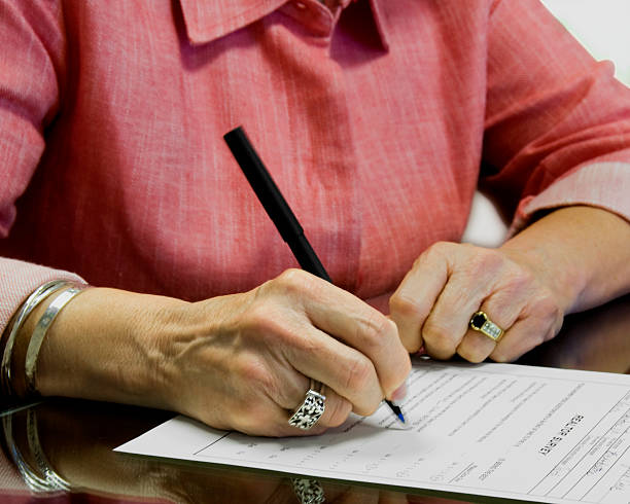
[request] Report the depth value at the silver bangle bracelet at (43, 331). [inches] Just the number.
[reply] 21
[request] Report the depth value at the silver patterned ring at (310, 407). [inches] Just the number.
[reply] 19
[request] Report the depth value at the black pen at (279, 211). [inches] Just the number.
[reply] 21
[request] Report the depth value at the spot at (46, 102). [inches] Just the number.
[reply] 24
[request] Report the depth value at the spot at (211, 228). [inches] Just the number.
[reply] 26
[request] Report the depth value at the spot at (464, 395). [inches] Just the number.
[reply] 21
